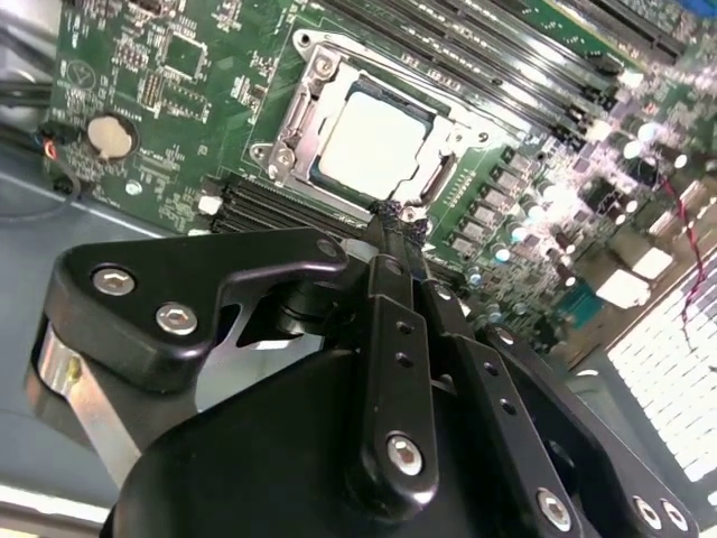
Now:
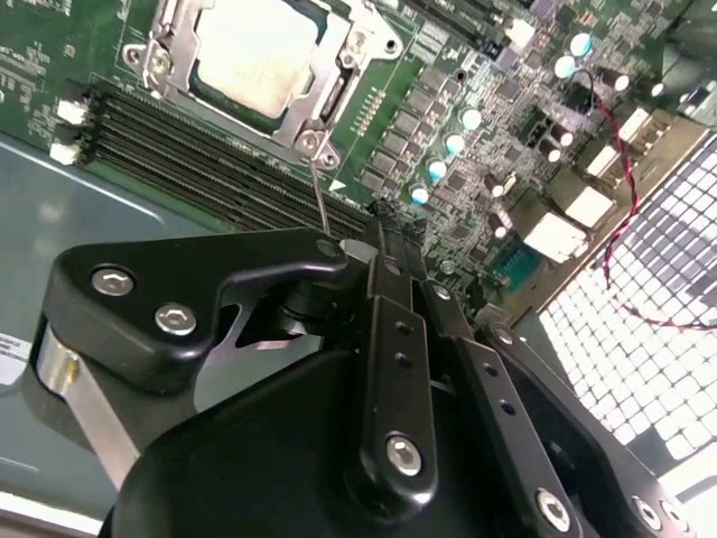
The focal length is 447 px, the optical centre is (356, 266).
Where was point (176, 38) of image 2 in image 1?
[302, 140]
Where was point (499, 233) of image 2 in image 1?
[569, 282]
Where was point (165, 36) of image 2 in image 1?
[291, 138]
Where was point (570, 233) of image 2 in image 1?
[636, 285]
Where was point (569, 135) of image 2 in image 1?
[634, 202]
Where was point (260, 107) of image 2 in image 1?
[370, 191]
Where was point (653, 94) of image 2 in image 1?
[707, 169]
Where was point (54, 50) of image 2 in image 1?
[189, 150]
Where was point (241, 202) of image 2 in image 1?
hidden
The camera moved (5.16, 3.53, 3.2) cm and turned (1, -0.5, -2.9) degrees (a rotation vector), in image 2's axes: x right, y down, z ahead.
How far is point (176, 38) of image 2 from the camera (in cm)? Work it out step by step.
In image 1: (302, 140)
Lens distortion: small
Corrected for the turn = (302, 140) rotated by (-1, 0.5, 2.9) degrees = (312, 146)
Parallax in x = 312 - 176 = 136 px
Pixels from centre = 312 - 356 = -44 px
Depth = (focal length * move right - pixels from centre * move ahead) / parallax = (447 * 5.16 - (-44) * 3.2) / 136 = (2306.52 - (-140.8)) / 136 = 2447.32 / 136 = 18.0 cm
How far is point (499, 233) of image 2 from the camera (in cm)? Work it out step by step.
In image 1: (569, 282)
Lens distortion: small
Corrected for the turn = (569, 282) rotated by (-1, 0.5, 2.9) degrees = (573, 301)
Parallax in x = 573 - 499 = 74 px
Pixels from centre = 573 - 356 = 217 px
Depth = (focal length * move right - pixels from centre * move ahead) / parallax = (447 * 5.16 - 217 * 3.2) / 74 = (2306.52 - 694.4) / 74 = 1612.12 / 74 = 21.8 cm
